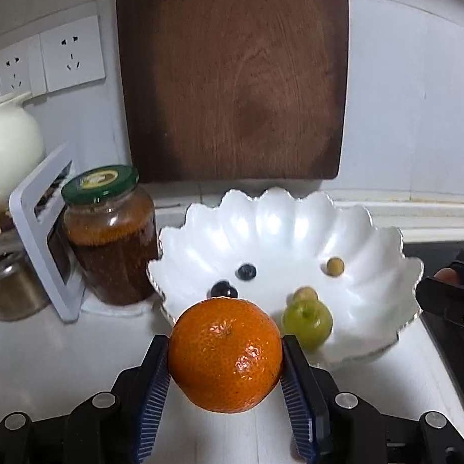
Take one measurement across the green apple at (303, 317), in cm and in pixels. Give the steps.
True span: about 4.6 cm
Opposite edges: (289, 304), (327, 338)
Span in pixels = sqrt((327 - 289)^2 + (338 - 304)^2) = 51 px
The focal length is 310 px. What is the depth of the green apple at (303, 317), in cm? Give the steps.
Depth = focal length * true span / span in pixels = 310 * 4.6 / 51 = 28.0 cm
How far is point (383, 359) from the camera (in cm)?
27.3
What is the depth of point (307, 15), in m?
0.259
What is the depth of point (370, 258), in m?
0.355
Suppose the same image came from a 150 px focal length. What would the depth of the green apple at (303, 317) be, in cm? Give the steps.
Depth = focal length * true span / span in pixels = 150 * 4.6 / 51 = 13.5 cm
